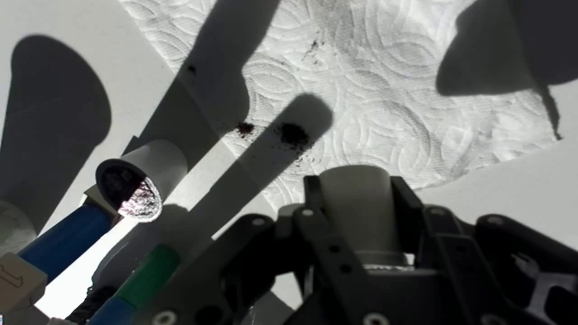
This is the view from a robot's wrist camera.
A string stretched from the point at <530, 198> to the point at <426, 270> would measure 13.7 cm.
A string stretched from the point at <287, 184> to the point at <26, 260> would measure 17.7 cm.
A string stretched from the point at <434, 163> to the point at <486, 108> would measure 4.1 cm.
